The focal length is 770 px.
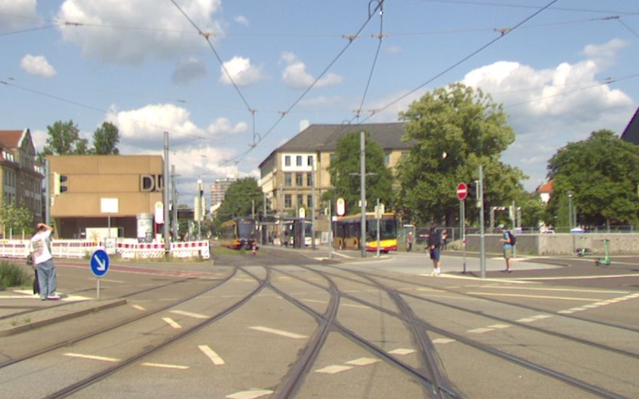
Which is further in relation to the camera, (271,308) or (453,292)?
(453,292)

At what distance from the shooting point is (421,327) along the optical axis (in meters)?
13.2

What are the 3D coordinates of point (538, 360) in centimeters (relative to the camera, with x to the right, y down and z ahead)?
(259, 188, 955)

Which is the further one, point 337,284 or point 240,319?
point 337,284

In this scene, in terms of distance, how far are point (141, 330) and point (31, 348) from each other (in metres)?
2.51

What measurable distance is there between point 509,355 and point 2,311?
32.2 feet

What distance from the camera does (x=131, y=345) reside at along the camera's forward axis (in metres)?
10.6

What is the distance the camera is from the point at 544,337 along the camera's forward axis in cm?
1174

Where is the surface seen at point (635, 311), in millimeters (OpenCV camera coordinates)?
(6184, 2176, 16070)

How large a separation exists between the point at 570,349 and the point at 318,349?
324cm

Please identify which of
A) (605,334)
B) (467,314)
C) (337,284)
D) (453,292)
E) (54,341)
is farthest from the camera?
(337,284)

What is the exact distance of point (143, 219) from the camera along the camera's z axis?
194 feet

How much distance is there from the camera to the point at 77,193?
58.3 metres

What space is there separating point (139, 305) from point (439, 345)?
9.11m

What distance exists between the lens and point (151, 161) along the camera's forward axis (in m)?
59.5

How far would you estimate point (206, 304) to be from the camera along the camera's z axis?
17.6 metres

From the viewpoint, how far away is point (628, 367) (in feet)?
29.6

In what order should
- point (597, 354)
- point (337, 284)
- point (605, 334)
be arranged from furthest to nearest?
point (337, 284)
point (605, 334)
point (597, 354)

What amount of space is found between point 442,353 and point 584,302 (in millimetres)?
9151

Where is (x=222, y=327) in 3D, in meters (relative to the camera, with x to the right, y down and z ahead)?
(-1.64, 2.10, 12.74)

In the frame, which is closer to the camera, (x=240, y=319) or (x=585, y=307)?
(x=240, y=319)

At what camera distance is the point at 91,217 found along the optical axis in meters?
58.5

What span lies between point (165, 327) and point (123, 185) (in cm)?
4809
